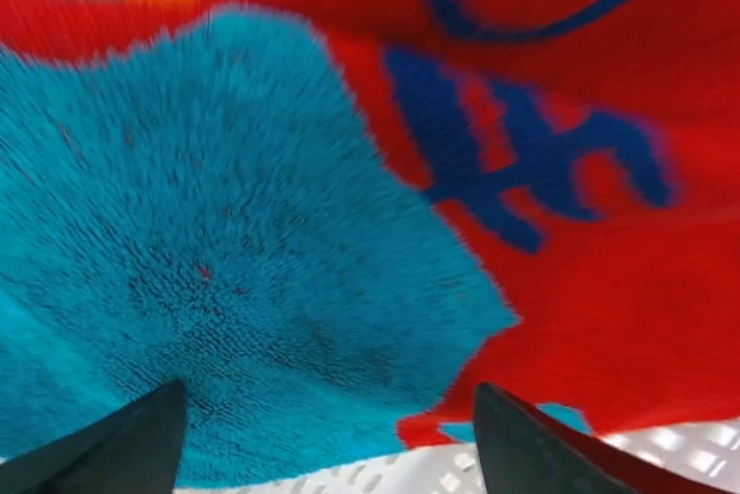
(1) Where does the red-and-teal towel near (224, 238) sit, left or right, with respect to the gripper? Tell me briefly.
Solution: Easy: left.
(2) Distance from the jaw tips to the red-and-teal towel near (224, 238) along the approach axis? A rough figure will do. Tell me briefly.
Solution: Roughly 2 centimetres.
